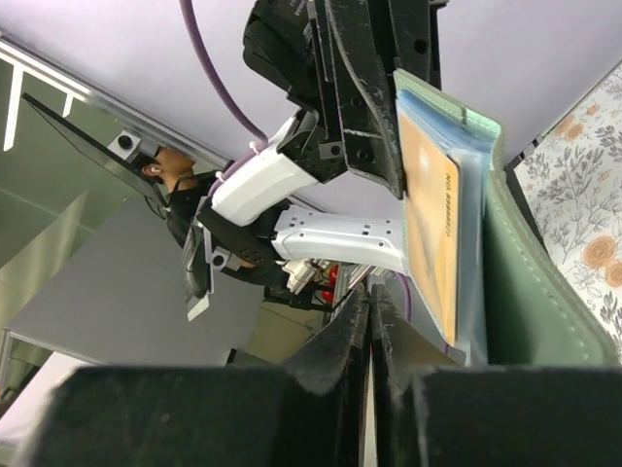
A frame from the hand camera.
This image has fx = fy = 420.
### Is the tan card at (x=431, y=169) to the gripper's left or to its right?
Right.

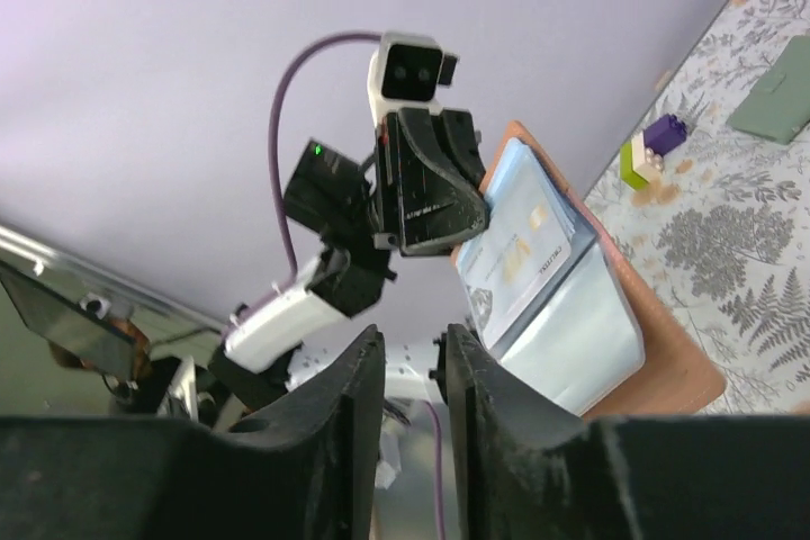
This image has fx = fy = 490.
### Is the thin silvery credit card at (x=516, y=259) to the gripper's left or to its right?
Right.

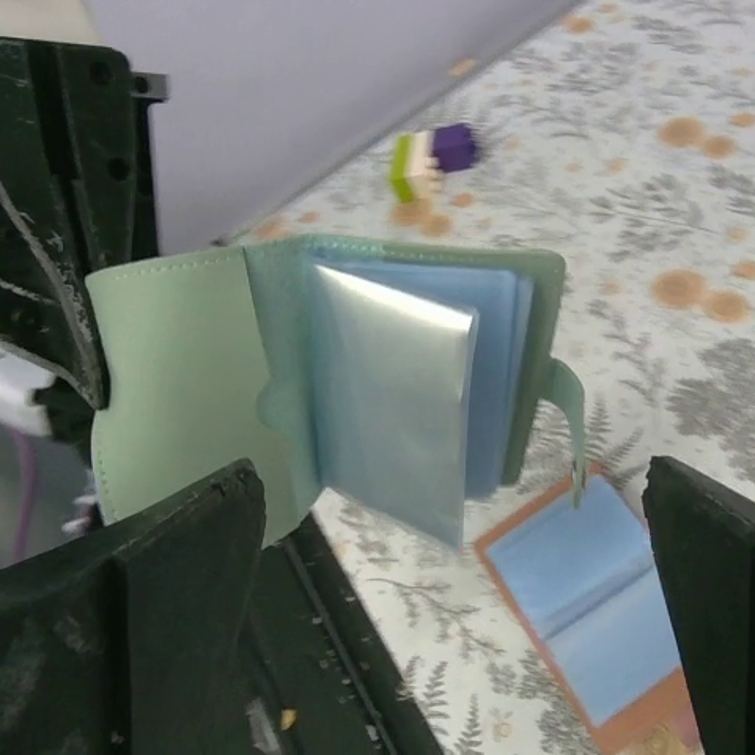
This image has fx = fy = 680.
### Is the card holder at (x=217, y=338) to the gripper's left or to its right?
Left.

